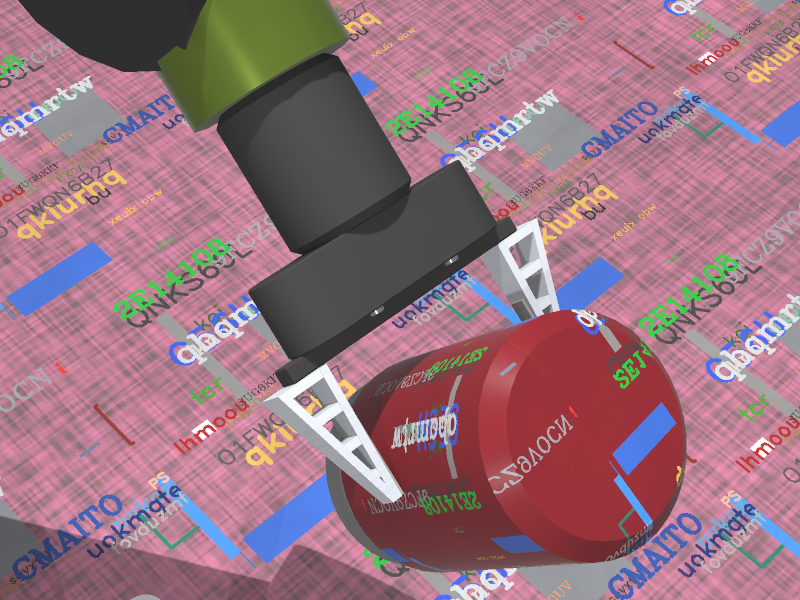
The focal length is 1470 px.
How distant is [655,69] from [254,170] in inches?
24.98

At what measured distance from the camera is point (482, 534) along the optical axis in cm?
44.7

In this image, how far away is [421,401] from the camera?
0.47 meters

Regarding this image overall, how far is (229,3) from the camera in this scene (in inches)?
17.60

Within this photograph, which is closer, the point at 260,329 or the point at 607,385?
the point at 607,385

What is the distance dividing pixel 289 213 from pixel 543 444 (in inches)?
4.31

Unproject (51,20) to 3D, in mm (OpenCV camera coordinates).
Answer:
(-112, -90, 475)

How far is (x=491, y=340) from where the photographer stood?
0.45 metres

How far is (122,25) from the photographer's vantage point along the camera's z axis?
45.9 cm

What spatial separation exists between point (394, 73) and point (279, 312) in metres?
0.61

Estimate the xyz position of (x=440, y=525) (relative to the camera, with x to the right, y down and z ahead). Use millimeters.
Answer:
(13, 71, 462)

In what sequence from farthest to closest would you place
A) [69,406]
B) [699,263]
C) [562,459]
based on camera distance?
[699,263] → [69,406] → [562,459]

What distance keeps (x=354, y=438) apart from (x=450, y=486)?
36mm

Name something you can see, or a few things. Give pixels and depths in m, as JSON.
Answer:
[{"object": "jar", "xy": [519, 449], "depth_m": 0.427}]

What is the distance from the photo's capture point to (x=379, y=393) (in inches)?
19.63

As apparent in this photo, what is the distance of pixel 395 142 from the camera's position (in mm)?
1001

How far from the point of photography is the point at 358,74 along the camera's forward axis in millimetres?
1040

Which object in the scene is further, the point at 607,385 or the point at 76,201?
the point at 76,201
